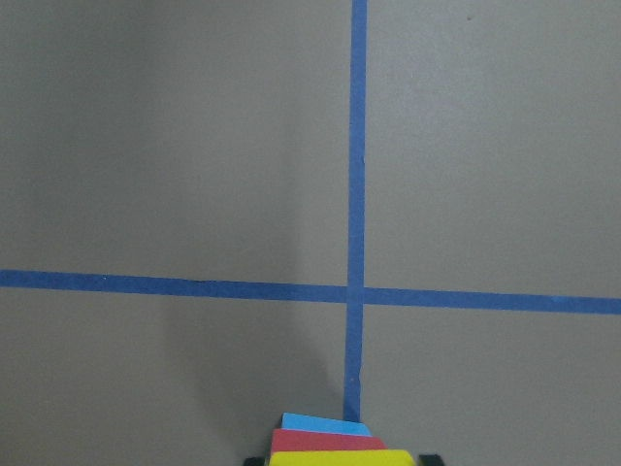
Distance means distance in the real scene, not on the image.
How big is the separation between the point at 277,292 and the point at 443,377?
0.111m

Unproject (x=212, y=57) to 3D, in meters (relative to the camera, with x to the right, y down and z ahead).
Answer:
(-0.062, -0.112, 0.284)

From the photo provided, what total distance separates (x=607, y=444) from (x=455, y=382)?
9.9 cm

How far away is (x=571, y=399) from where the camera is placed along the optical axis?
0.269m

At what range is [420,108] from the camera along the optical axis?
286 millimetres

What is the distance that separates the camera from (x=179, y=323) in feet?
0.866

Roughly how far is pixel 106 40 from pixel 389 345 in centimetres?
25.7

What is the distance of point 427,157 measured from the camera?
282mm

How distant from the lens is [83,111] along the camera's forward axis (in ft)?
0.905

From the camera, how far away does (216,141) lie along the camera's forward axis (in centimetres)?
27.8

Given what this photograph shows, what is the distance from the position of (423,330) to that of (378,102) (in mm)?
144

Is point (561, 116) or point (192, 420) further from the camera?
point (561, 116)

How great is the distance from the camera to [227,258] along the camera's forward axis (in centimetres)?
27.0

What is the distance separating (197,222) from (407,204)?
128mm

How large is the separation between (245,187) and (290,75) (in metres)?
0.078

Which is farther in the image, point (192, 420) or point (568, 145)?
point (568, 145)

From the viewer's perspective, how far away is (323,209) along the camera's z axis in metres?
0.276

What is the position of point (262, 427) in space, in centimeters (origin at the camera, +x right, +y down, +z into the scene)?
(-2.8, 11.1, 25.9)

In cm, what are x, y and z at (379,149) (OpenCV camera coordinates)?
(4.3, -5.3, 28.2)

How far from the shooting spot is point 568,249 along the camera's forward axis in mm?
280

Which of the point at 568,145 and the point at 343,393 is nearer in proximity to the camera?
the point at 343,393
